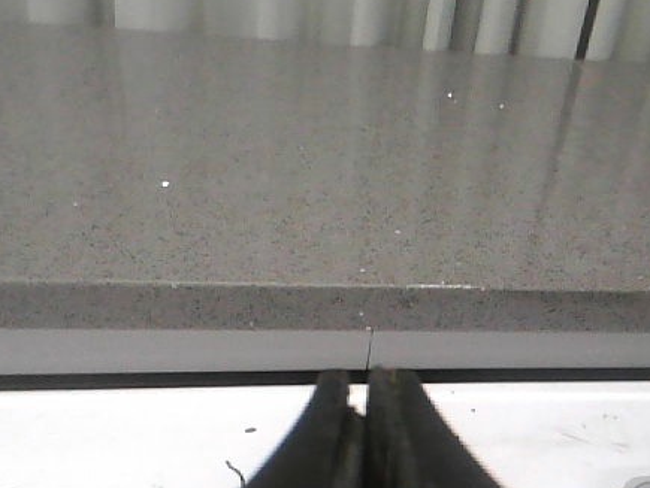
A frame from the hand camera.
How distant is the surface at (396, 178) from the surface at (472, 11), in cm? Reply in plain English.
The surface at (472, 11) and the surface at (396, 178) sit about 51.7 centimetres from each other.
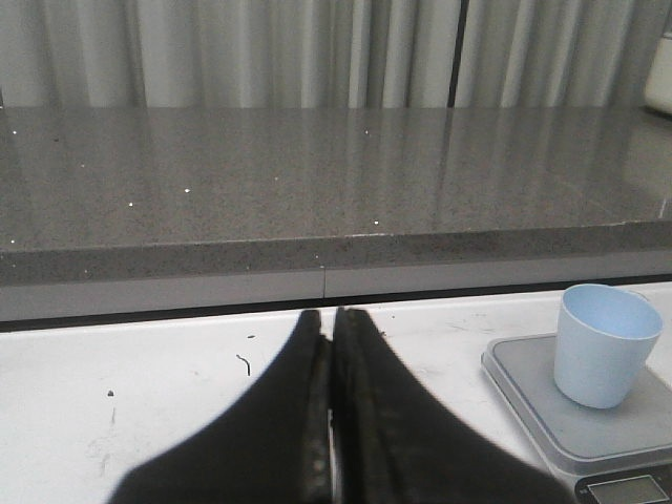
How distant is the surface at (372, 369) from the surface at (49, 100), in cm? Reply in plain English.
The surface at (49, 100) and the surface at (372, 369) sit about 119.5 centimetres from each other.
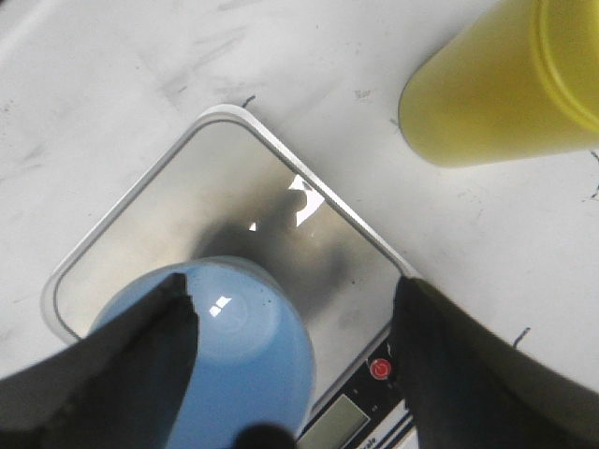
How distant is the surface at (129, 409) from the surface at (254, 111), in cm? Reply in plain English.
The surface at (254, 111) and the surface at (129, 409) sit about 19.5 centimetres from each other.
